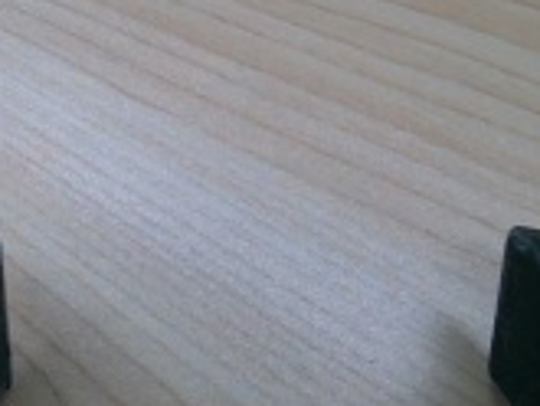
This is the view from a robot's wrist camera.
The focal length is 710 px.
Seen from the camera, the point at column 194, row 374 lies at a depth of 10.7 centimetres.
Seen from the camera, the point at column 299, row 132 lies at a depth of 13.1 centimetres.
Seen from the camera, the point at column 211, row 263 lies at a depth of 11.7 centimetres.
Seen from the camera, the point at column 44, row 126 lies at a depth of 12.7 centimetres.
